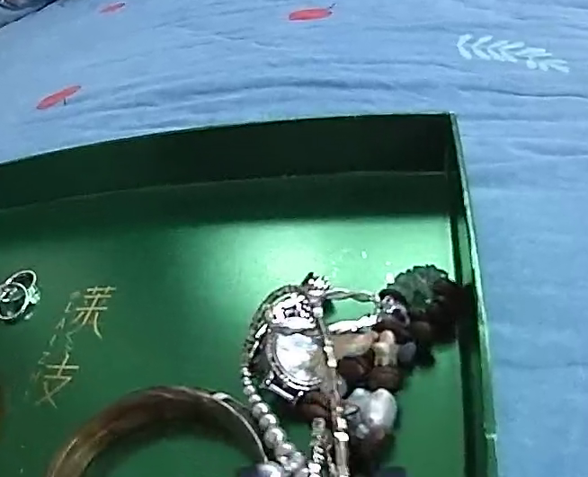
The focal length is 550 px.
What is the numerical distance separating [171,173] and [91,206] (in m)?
0.049

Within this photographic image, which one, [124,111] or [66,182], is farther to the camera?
[124,111]

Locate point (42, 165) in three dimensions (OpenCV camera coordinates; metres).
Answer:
(-0.140, -0.045, 0.286)

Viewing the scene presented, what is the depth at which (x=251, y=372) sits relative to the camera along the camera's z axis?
0.169 metres

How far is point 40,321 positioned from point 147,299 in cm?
5.2

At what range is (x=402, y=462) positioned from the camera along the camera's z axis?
5.68 inches

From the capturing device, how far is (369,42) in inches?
17.18

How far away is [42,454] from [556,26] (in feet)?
1.662

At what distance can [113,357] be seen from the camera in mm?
195

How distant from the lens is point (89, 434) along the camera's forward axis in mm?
158

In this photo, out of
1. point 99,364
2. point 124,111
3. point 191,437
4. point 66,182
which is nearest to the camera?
point 191,437

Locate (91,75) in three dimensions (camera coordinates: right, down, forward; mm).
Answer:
(-201, -169, 512)

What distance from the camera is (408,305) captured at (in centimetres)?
17.7

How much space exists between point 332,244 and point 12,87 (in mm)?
526

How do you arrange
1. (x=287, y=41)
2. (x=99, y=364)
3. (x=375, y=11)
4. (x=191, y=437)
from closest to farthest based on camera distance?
(x=191, y=437) → (x=99, y=364) → (x=287, y=41) → (x=375, y=11)

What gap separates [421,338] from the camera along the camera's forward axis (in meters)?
0.171

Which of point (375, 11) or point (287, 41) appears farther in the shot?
point (375, 11)

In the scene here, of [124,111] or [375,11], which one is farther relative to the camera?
[375,11]

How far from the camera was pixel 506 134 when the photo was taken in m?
0.287

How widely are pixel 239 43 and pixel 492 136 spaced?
28.4 centimetres

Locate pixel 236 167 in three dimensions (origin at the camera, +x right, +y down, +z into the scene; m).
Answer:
(-0.028, -0.035, 0.268)

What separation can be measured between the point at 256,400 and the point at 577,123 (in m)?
0.249

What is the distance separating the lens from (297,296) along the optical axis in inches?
7.19
